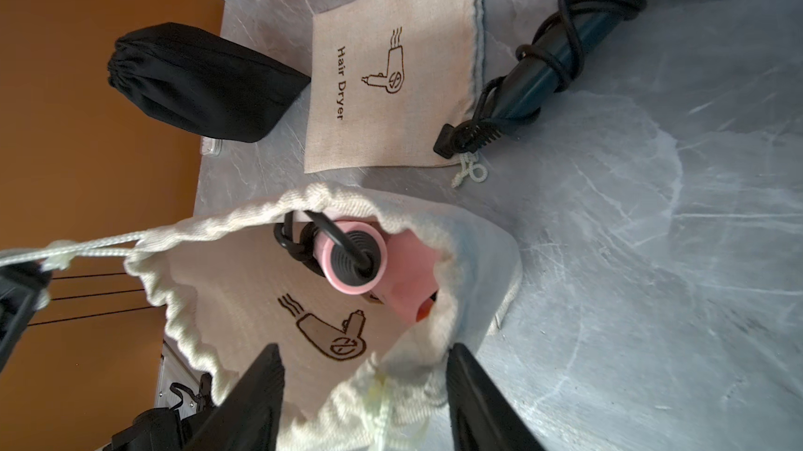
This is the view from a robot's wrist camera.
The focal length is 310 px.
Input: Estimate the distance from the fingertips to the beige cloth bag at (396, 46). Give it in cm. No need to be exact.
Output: About 33 centimetres straight-line.
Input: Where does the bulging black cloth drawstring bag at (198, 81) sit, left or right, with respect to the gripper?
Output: For the bulging black cloth drawstring bag at (198, 81), it's left.
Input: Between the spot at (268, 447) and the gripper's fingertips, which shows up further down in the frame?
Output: The spot at (268, 447) is further down in the frame.
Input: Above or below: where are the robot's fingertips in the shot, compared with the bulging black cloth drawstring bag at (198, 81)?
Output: In the shot, the robot's fingertips are below the bulging black cloth drawstring bag at (198, 81).
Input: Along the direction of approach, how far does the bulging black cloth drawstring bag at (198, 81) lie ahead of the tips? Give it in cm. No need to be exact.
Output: Still 33 centimetres.
